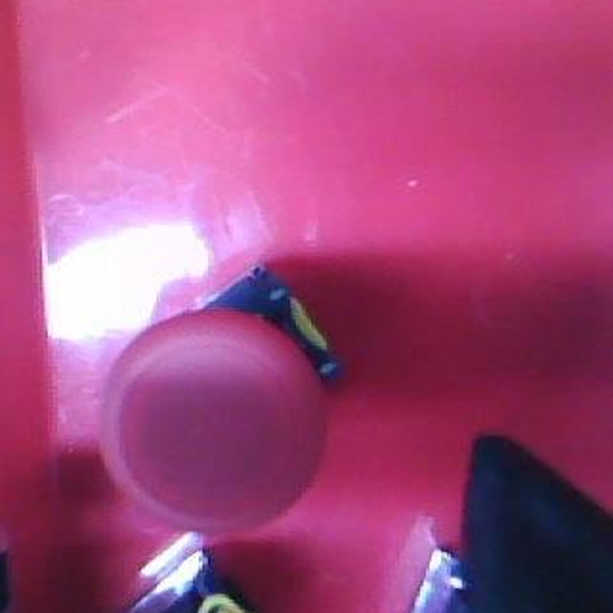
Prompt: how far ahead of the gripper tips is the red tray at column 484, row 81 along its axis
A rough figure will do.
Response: Looks like 0.12 meters.

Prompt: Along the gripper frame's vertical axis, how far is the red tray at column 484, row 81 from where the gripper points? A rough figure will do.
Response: It's 0.03 meters up.

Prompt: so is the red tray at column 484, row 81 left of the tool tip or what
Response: No.

